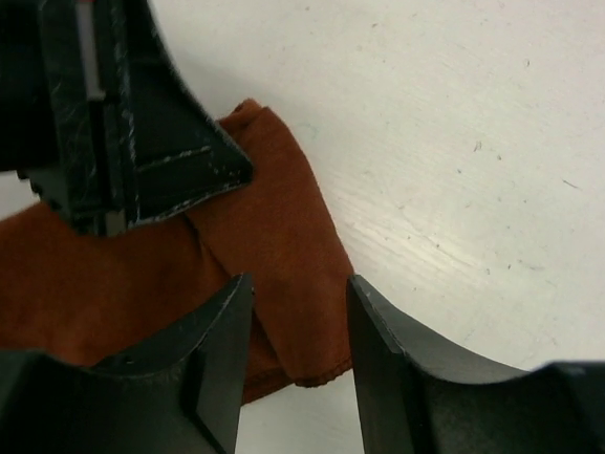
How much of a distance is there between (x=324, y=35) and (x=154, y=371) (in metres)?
0.248

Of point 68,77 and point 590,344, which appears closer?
point 68,77

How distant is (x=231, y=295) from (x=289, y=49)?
19.4 cm

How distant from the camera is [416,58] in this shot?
26.2 cm

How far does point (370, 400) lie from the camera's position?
3.94 inches

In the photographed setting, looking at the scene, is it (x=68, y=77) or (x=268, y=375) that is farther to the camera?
(x=268, y=375)

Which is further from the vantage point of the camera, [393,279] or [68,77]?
[393,279]

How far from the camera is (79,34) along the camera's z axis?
122 mm

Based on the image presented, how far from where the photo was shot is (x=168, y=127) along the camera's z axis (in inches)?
6.74

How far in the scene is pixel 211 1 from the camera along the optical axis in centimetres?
26.2

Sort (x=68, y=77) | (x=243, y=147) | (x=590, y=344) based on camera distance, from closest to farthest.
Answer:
(x=68, y=77), (x=243, y=147), (x=590, y=344)

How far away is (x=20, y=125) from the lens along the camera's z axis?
125 mm

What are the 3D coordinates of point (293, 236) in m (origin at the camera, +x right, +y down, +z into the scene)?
(-0.005, 0.005, 0.213)

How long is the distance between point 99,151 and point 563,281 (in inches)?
10.34

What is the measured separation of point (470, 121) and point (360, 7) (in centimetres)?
10.1

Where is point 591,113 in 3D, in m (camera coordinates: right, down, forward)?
(0.185, -0.072, 0.262)

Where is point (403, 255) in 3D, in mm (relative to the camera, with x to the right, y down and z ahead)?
(61, 17, 250)

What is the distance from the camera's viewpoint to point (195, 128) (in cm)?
18.2

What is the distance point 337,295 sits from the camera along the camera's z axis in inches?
8.06

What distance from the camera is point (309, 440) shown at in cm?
23.8

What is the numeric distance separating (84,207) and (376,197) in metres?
0.166

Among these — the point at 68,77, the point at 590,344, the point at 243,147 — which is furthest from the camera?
the point at 590,344

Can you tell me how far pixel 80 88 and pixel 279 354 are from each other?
149 millimetres
